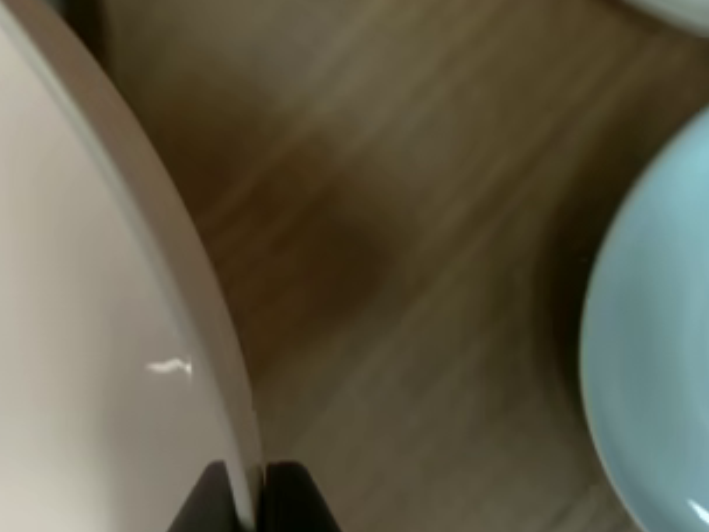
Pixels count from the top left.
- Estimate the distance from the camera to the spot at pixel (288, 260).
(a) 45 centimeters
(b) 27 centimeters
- (b) 27 centimeters
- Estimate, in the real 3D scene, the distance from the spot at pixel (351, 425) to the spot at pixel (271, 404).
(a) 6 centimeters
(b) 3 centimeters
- (b) 3 centimeters
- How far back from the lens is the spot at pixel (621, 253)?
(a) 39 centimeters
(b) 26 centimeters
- (b) 26 centimeters
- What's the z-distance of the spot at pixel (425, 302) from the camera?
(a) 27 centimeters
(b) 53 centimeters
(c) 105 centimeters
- (a) 27 centimeters
